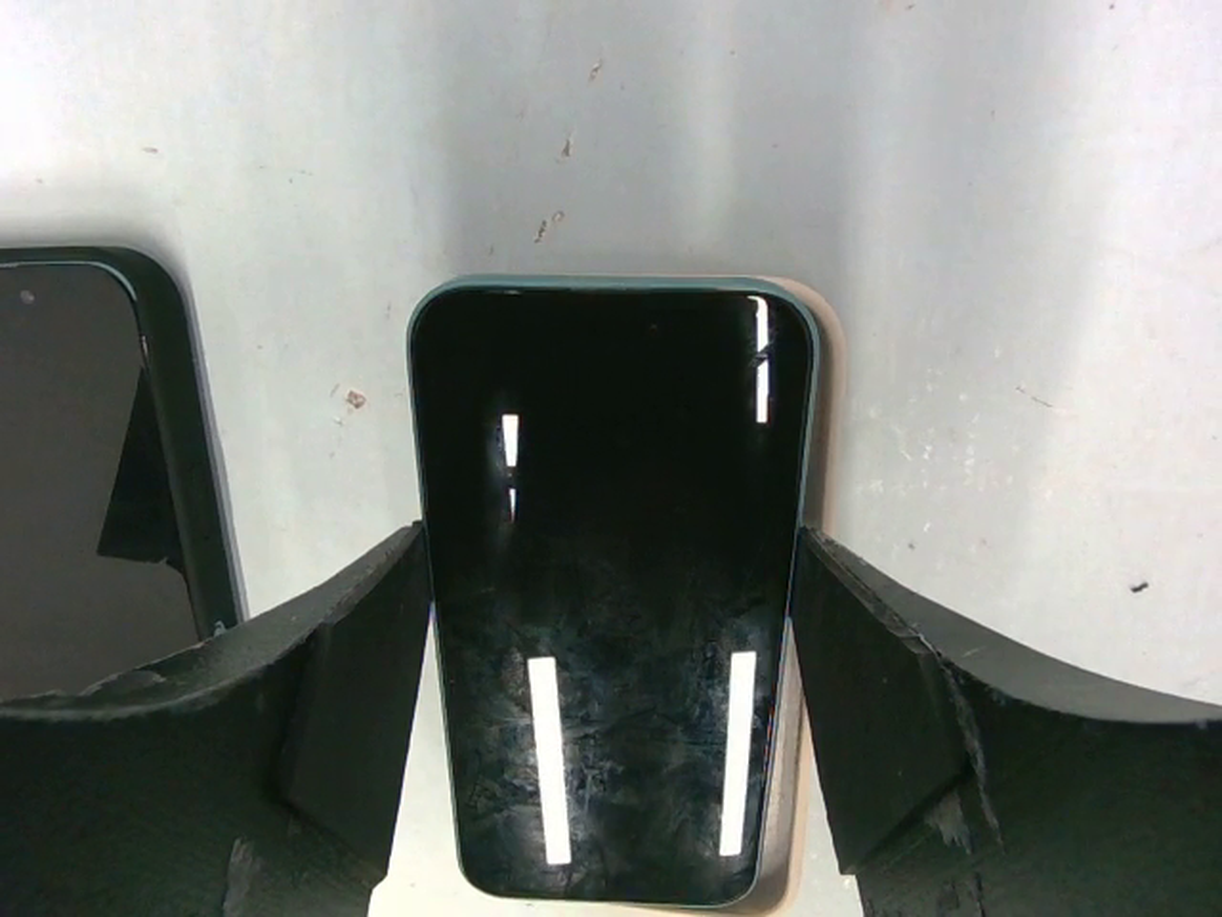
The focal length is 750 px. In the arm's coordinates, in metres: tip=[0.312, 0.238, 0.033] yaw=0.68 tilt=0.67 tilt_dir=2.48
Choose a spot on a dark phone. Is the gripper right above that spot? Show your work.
Dark phone: pixel (613, 434)
Going straight down, the gripper lands at: (613, 548)
Error right in the image: about 0.002 m
Error up in the image: about 0.025 m
Image right, in the arm's axes = (cos(yaw), sin(yaw)) = (cos(0.68), sin(0.68)) = (0.778, 0.629)
Image up, in the arm's axes = (-sin(yaw), cos(yaw)) = (-0.629, 0.778)
Move = error right * image right + error up * image up = 0.002 * (0.778, 0.629) + 0.025 * (-0.629, 0.778) = (-0.014, 0.021) m
Goal = tip + move = (0.312, 0.238) + (-0.014, 0.021) = (0.298, 0.259) m
Length of the move = sqrt((-0.014)^2 + 0.021^2) = 0.025 m
Lined up (within 0.02 m)? 0.025 >= 0.02, so no
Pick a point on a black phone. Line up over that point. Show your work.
Black phone: pixel (117, 577)
Going straight down, the gripper lands at: (613, 548)
Error right in the image: about -0.123 m
Error up in the image: about -0.017 m
Image right, in the arm's axes = (cos(yaw), sin(yaw)) = (cos(0.68), sin(0.68)) = (0.778, 0.629)
Image up, in the arm's axes = (-sin(yaw), cos(yaw)) = (-0.629, 0.778)
Move = error right * image right + error up * image up = -0.123 * (0.778, 0.629) + (-0.017) * (-0.629, 0.778) = (-0.085, -0.091) m
Goal = tip + move = (0.312, 0.238) + (-0.085, -0.091) = (0.227, 0.147) m
Length of the move = sqrt((-0.085)^2 + (-0.091)^2) = 0.125 m
Lined up to begin with (within 0.02 m)? 0.125 >= 0.02, so no
